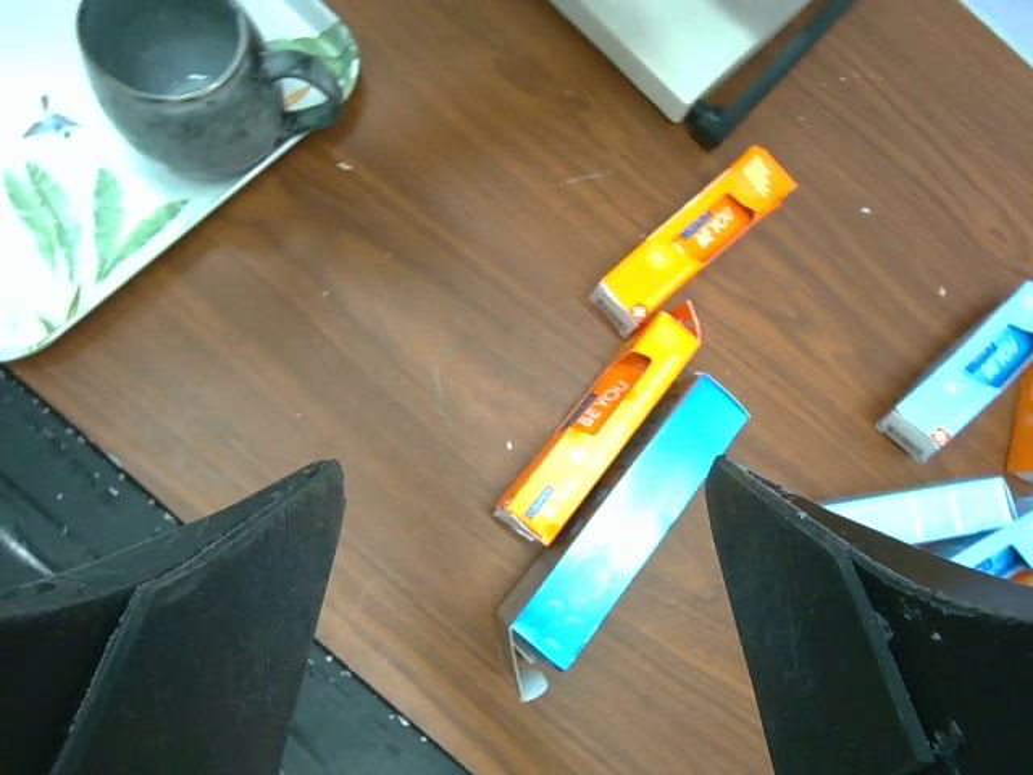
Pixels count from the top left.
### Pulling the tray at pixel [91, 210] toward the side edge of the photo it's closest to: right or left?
left

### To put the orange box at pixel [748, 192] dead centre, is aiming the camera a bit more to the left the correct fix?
no

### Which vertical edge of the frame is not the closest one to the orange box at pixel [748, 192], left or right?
left

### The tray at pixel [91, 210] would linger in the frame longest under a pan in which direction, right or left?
left

